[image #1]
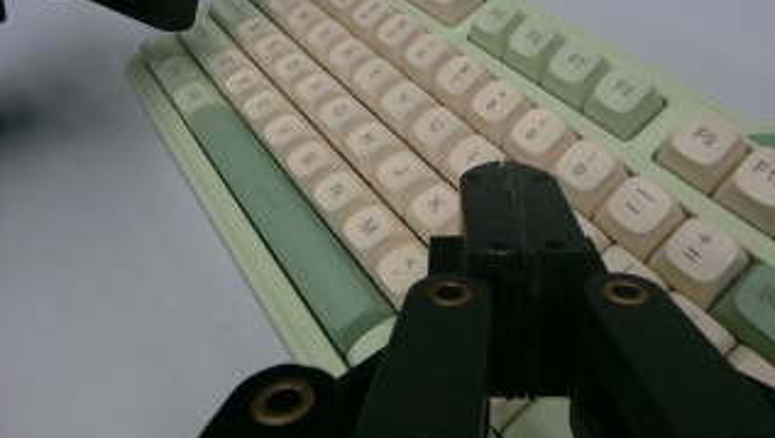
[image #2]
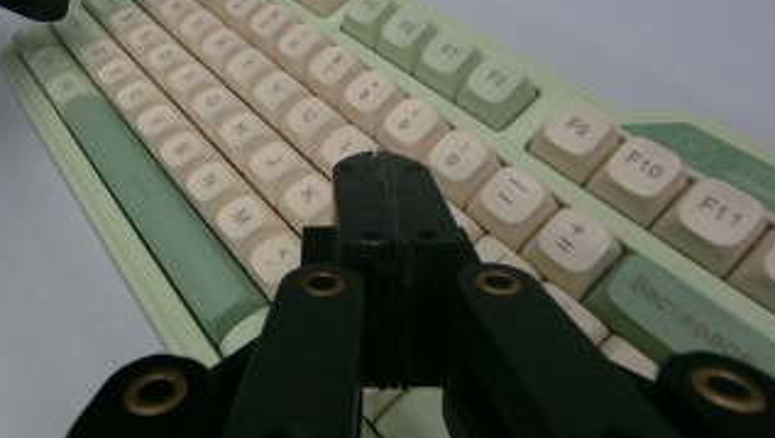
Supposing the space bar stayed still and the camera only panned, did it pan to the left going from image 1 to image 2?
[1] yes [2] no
[2]
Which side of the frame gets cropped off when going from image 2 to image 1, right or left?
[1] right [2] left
[1]
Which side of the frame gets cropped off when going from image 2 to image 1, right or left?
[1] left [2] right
[2]
